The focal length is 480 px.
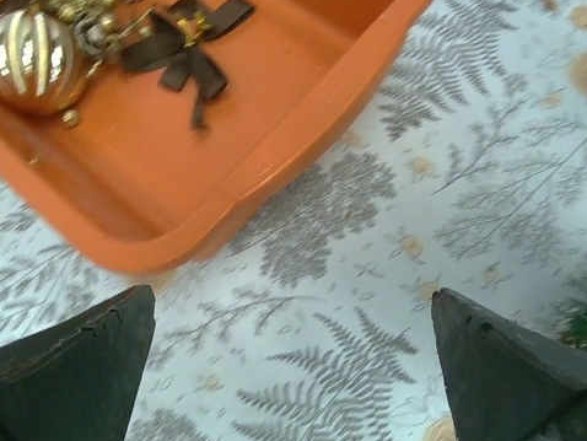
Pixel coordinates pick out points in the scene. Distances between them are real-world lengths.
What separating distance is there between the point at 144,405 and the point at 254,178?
18.2cm

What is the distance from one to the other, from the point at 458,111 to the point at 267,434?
0.268 meters

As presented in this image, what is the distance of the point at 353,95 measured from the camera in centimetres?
25.3

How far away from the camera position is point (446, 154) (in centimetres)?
35.2

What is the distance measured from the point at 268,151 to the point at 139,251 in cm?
8.2

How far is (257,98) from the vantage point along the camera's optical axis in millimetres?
385

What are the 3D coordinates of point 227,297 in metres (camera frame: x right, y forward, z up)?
(-0.046, 0.336, -0.055)

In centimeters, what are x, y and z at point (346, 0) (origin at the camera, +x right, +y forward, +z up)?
(4.1, 36.7, 16.7)

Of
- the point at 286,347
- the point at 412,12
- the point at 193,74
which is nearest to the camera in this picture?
the point at 412,12

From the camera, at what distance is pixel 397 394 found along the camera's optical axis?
298 mm

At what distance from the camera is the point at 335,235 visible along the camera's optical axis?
0.342 m

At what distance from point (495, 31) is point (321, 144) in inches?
8.88

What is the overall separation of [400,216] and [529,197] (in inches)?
3.55

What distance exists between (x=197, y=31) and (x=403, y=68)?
0.558 feet

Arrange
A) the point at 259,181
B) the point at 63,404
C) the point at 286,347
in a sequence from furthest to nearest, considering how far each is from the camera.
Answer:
1. the point at 286,347
2. the point at 259,181
3. the point at 63,404

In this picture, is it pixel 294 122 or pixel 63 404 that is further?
pixel 294 122

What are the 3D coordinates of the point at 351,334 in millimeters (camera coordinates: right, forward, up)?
(39, 316, -76)

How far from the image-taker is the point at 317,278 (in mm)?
333

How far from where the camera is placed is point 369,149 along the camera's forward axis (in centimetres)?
36.2

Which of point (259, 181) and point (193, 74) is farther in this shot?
point (193, 74)

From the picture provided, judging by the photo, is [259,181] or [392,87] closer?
[259,181]

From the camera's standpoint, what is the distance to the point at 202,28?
0.396 metres

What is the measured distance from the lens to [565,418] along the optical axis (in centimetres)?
7.4
